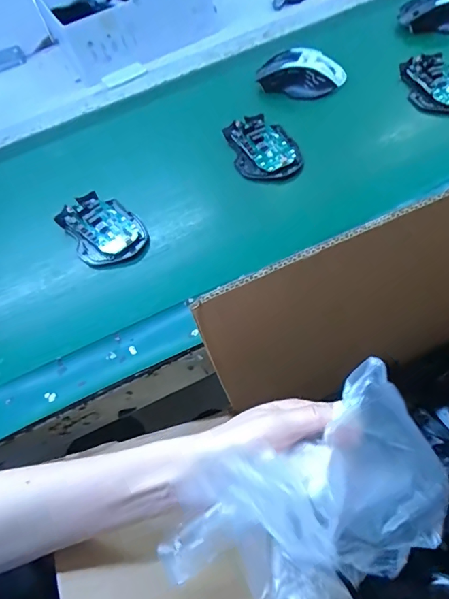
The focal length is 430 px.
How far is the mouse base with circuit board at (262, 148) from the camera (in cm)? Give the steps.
Edges: (257, 114), (282, 181)
True size: about 8.2 cm
Apparent size = sqrt((282 - 257)^2 + (181 - 114)^2) = 72 px
Distance from the camera = focal length * true size / apparent size = 430 * 8.2 / 72 = 49.0 cm
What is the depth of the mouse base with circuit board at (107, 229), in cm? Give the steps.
Edges: (81, 197), (126, 263)
True size: about 8.7 cm
Apparent size = sqrt((126 - 81)^2 + (263 - 197)^2) = 80 px
Distance from the camera = focal length * true size / apparent size = 430 * 8.7 / 80 = 46.8 cm
